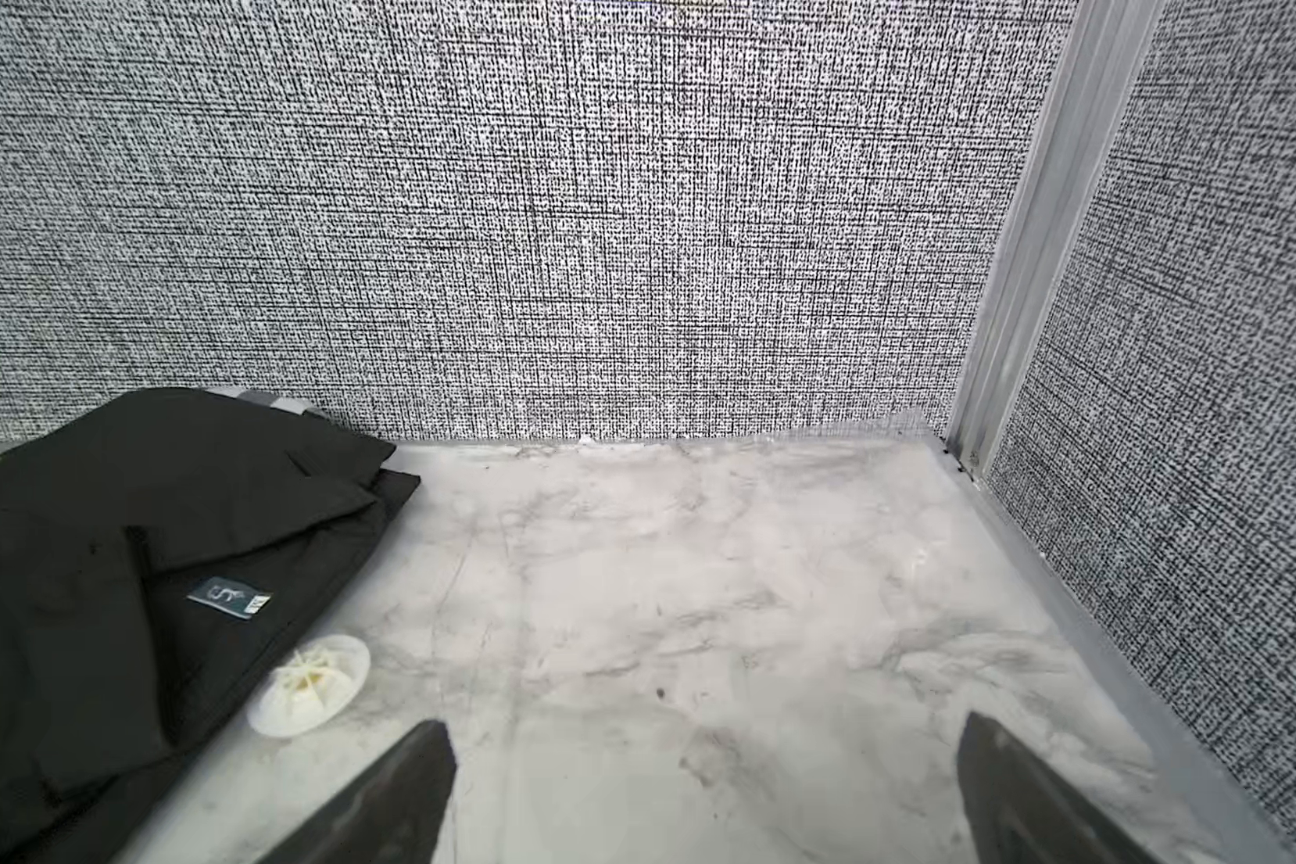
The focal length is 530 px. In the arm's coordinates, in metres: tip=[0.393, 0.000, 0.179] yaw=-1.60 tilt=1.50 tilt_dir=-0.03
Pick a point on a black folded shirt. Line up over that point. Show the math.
Black folded shirt: pixel (138, 519)
Where the gripper would land: below the picture
Error right in the picture ≈ -0.333 m
Error up in the picture ≈ 0.186 m
Picture right, in the arm's axes = (cos(yaw), sin(yaw)) = (cos(-1.60), sin(-1.60)) = (-0.029, -1.000)
Picture up, in the arm's axes = (-sin(yaw), cos(yaw)) = (1.000, -0.029)
Move = error right × picture right + error up × picture up = -0.333 × (-0.029, -1.000) + 0.186 × (1.000, -0.029) = (0.196, 0.328) m
Goal = tip + move = (0.393, 0.000) + (0.196, 0.328) = (0.589, 0.328) m
Length of the move = √(0.196² + 0.328²) = 0.382 m
Lined up to begin with (within 0.02 m)? 0.382 ≥ 0.02, so no
